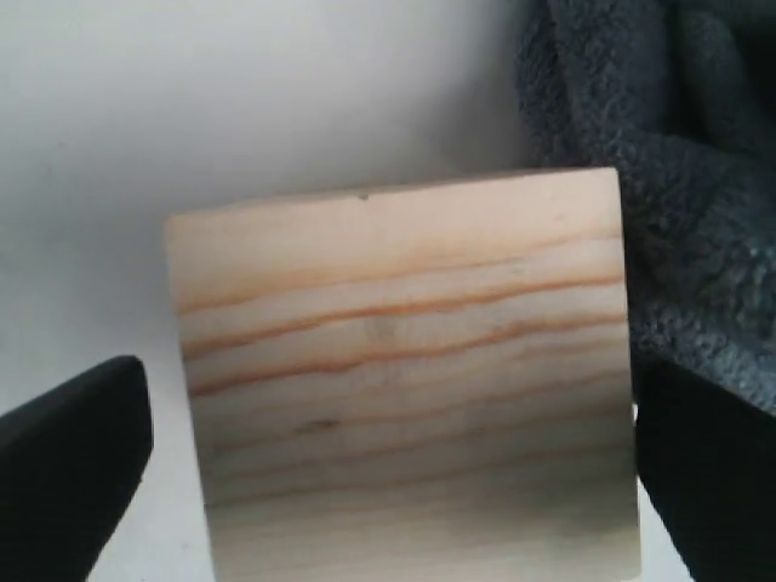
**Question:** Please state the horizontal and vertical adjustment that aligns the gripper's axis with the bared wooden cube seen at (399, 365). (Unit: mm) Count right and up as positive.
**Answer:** [1, 21]

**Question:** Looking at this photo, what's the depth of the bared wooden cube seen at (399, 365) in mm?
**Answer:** 104

